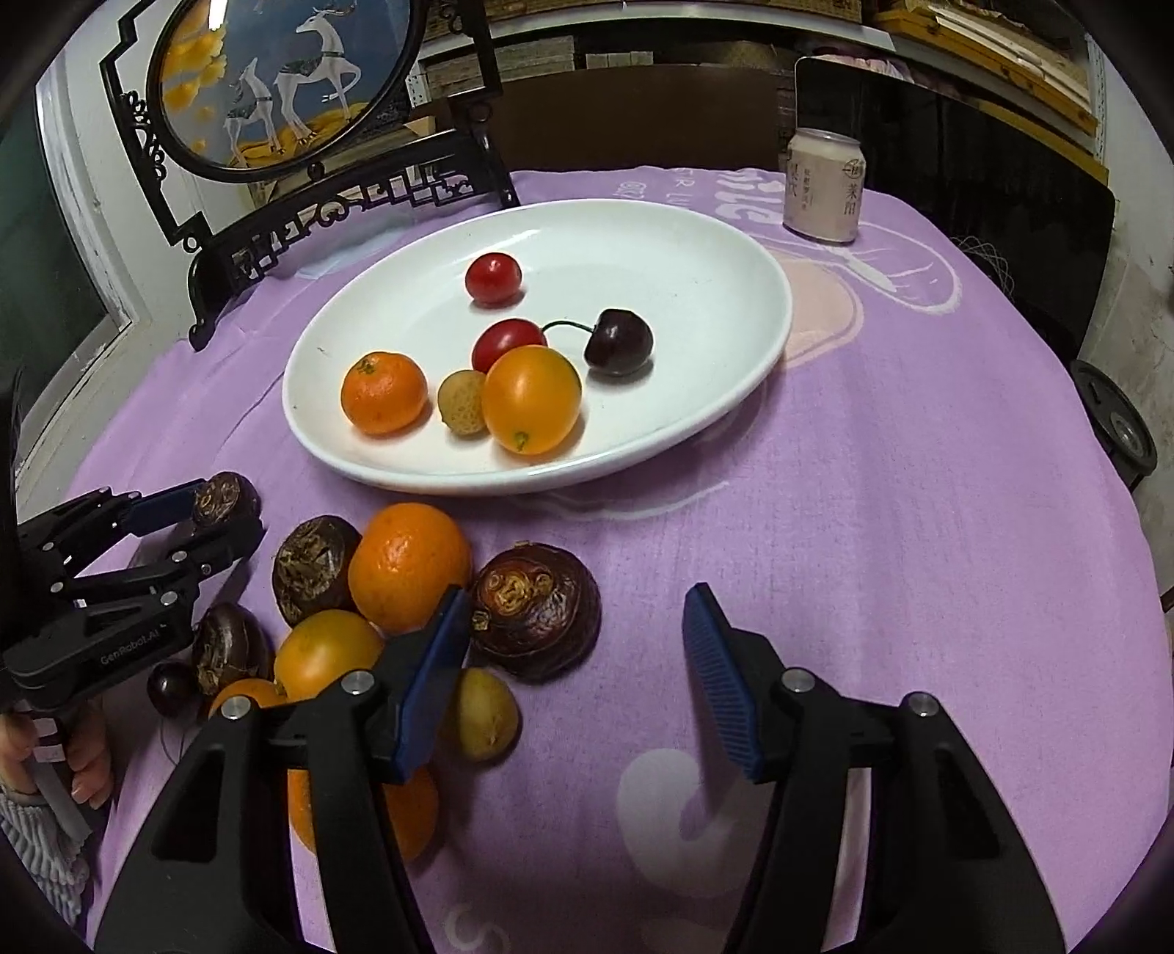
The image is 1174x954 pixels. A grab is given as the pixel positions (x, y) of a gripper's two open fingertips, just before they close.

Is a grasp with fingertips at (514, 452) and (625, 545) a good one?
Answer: No

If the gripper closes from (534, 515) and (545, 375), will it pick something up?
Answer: No

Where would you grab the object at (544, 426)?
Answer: [[463, 400], [632, 457]]

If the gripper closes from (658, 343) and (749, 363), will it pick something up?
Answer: No

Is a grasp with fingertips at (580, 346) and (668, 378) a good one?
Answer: Yes

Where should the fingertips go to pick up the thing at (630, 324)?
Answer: [[561, 368], [679, 357]]

